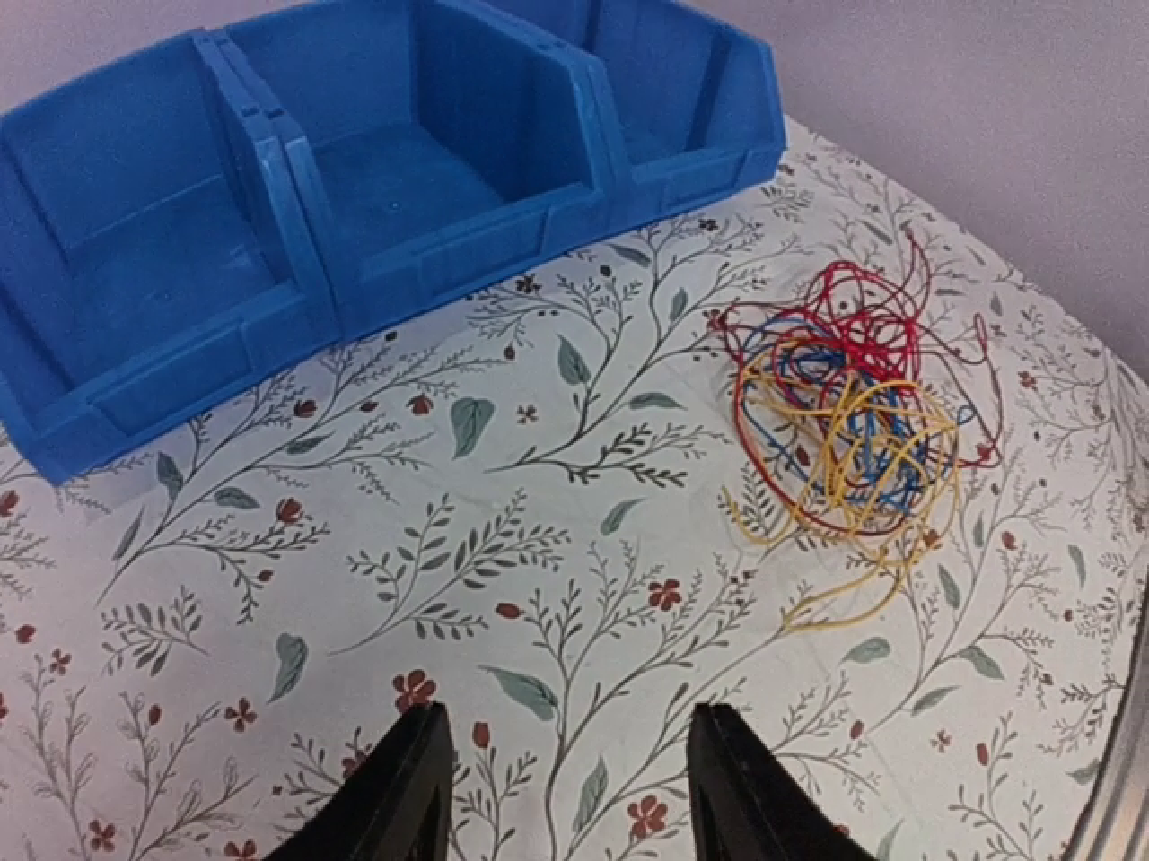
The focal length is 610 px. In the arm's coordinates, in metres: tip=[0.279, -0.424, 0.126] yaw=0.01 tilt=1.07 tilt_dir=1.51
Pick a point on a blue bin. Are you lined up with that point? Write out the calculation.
Blue bin: pixel (166, 286)
Where the gripper would land if it went straight down: (528, 769)
Gap right in the picture ≈ -0.224 m
Gap up in the picture ≈ 0.226 m
Picture right, in the arm's axes = (cos(yaw), sin(yaw)) = (cos(0.01), sin(0.01)) = (1.000, 0.010)
Picture up, in the arm's axes = (-sin(yaw), cos(yaw)) = (-0.010, 1.000)
Move = gap right · picture right + gap up · picture up = -0.224 · (1.000, 0.010) + 0.226 · (-0.010, 1.000) = (-0.226, 0.224) m
Target = tip + move = (0.279, -0.424) + (-0.226, 0.224) = (0.053, -0.200) m
Length of the move = √((-0.226)² + 0.224²) = 0.318 m
Lined up (within 0.02 m)? 0.318 ≥ 0.02, so no
